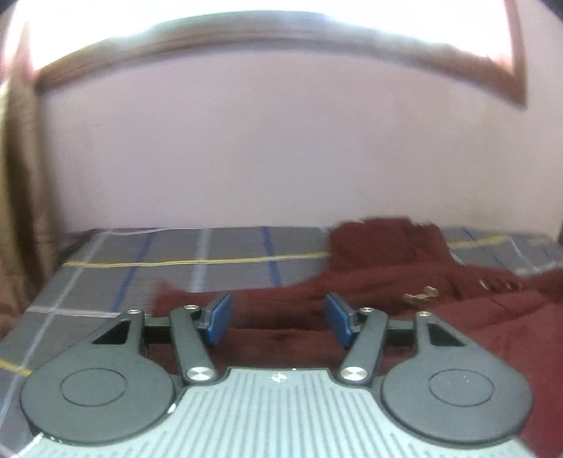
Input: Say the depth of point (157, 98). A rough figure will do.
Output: 38 centimetres
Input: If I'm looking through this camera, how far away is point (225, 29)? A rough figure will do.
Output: 35 centimetres
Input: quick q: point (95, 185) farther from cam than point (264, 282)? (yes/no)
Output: Yes
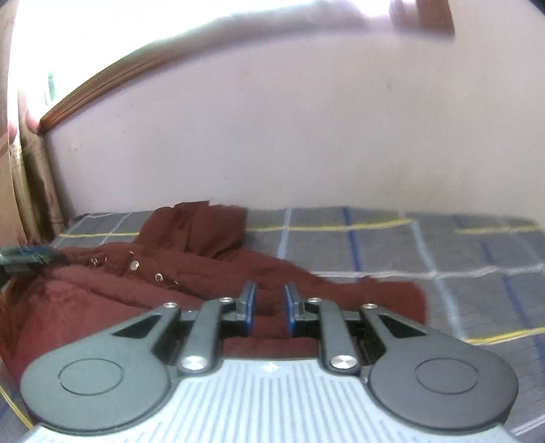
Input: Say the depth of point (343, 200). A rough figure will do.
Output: 47 centimetres
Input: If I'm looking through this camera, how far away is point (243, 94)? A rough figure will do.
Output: 39 centimetres
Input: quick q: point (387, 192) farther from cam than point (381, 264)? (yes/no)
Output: Yes
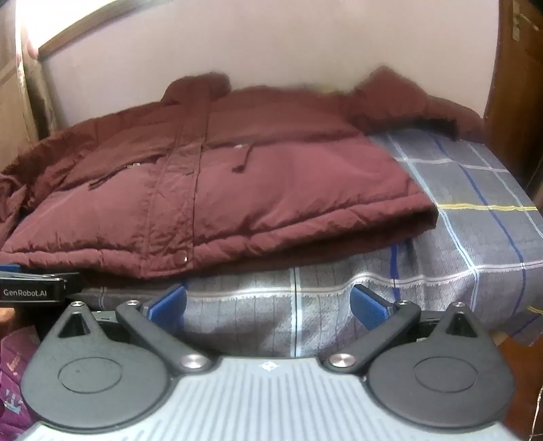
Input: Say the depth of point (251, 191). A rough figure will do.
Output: 28 centimetres
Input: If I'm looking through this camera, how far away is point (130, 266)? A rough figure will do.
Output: 20 centimetres
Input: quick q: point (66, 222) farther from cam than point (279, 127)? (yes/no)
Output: No
